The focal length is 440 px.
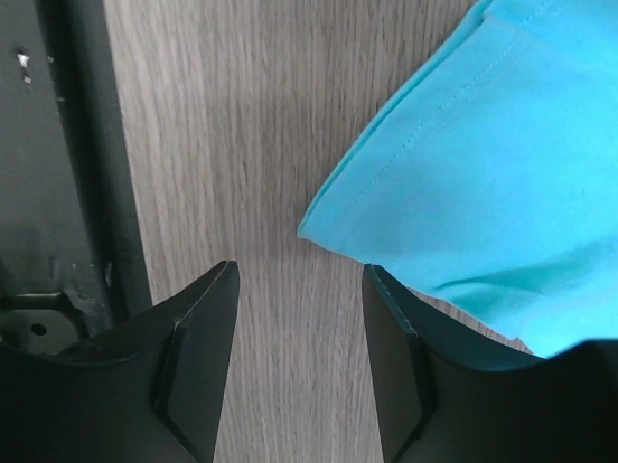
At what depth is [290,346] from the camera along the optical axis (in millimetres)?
201

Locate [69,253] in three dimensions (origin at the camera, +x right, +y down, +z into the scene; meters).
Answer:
(-0.095, 0.009, 0.172)

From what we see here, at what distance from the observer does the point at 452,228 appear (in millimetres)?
173

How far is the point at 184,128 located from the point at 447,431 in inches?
4.96

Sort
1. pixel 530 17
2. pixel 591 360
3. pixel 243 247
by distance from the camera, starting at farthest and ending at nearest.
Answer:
pixel 243 247 → pixel 530 17 → pixel 591 360

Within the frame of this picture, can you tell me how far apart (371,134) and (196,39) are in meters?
0.07

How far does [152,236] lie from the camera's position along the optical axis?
0.17 metres

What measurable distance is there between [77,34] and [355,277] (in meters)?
0.13

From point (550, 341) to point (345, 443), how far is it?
4.55 inches

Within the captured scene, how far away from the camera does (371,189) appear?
16.4 centimetres

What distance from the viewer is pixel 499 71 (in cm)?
14.4

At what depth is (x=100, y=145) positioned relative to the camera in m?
0.16

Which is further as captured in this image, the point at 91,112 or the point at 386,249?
the point at 386,249

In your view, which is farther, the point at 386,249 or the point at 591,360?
the point at 386,249

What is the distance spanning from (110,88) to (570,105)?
0.520ft

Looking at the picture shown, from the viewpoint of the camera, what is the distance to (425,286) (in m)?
0.18

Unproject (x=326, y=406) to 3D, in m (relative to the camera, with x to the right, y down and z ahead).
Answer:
(0.009, 0.087, 0.221)

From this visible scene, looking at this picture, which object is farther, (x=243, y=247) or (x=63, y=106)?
(x=243, y=247)

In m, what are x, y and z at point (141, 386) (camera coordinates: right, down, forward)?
(-0.024, 0.022, 0.064)

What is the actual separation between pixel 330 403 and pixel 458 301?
0.278 feet

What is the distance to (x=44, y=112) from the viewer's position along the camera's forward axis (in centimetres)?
14.5

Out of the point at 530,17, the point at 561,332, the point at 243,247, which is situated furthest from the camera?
the point at 561,332

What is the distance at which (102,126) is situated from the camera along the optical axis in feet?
0.50
